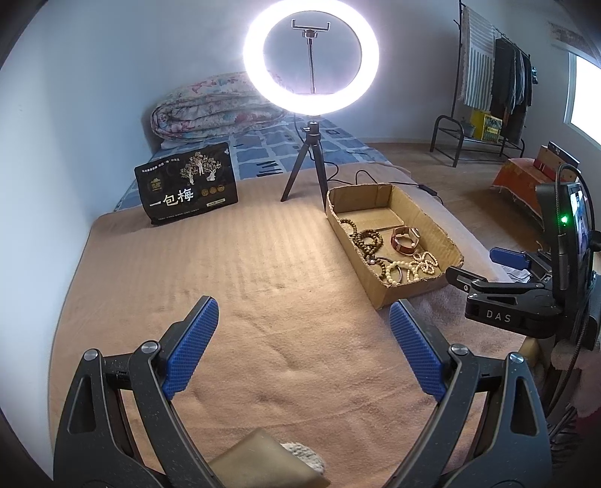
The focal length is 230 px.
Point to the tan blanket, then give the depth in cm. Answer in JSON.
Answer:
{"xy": [233, 270], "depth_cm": 39.1}

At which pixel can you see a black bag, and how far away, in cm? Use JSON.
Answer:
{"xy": [187, 183], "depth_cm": 48.1}

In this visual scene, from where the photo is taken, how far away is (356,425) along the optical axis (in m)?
0.201

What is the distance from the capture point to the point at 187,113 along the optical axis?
92.3 cm

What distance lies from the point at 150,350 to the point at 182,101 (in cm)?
117.1

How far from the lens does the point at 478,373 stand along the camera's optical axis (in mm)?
53

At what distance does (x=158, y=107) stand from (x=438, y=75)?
7.375ft

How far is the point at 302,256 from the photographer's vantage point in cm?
41.6

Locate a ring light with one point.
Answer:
(311, 56)

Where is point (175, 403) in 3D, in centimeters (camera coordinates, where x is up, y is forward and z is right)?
(-22.1, 21.3, -16.7)

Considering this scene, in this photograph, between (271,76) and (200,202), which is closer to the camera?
(271,76)

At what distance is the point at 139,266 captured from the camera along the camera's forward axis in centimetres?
39.0

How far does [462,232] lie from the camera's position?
1.519ft

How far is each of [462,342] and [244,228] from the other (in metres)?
0.461

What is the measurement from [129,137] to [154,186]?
592 millimetres

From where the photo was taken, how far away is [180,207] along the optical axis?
1.610ft

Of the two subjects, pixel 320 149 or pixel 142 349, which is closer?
pixel 142 349

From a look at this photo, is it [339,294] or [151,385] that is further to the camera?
[339,294]

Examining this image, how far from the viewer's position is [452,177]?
139.4 centimetres

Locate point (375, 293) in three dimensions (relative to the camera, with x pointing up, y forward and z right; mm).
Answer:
(-81, 311, 105)
